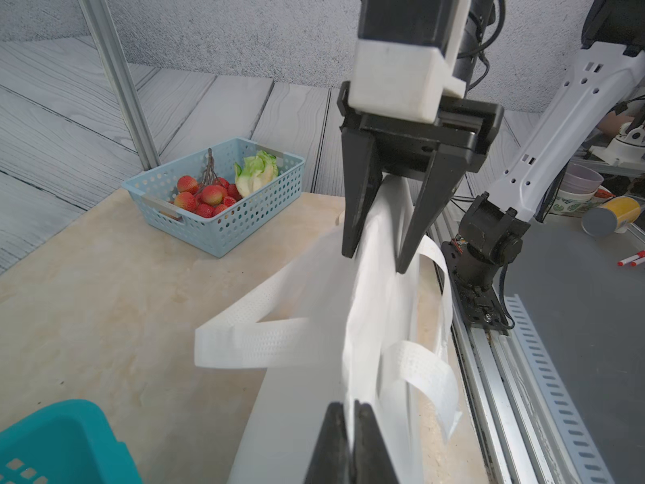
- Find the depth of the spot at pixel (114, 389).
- 12.5 in.
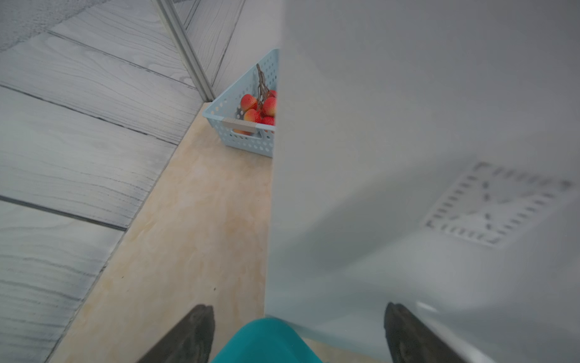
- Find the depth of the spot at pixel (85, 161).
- 13.7 in.
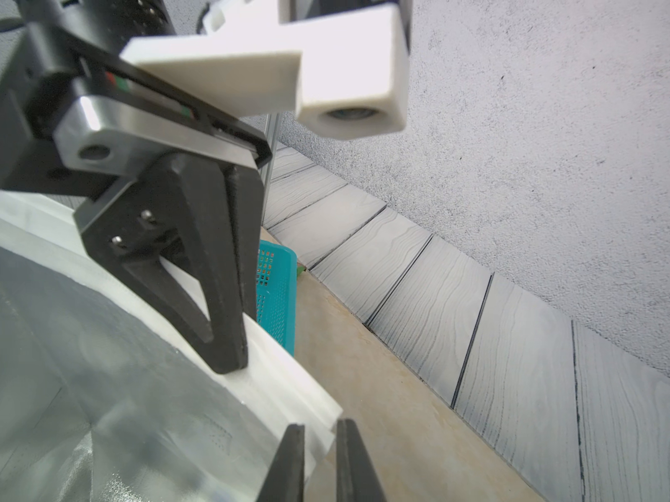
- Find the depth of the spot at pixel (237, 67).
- 3.4 in.
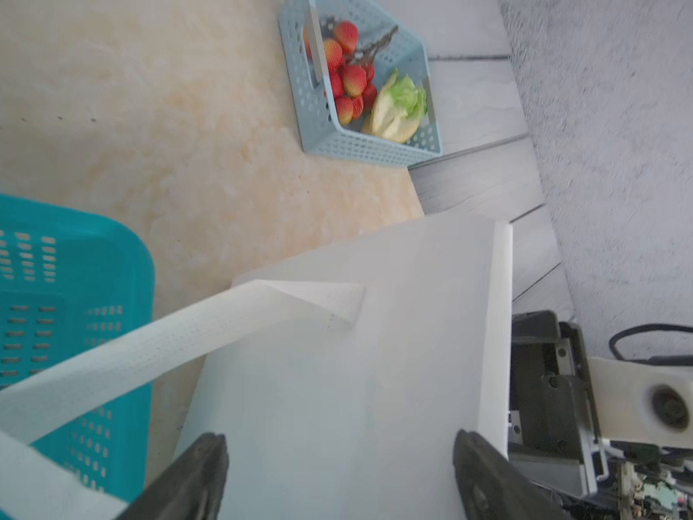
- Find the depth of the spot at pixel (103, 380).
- 4.8 in.
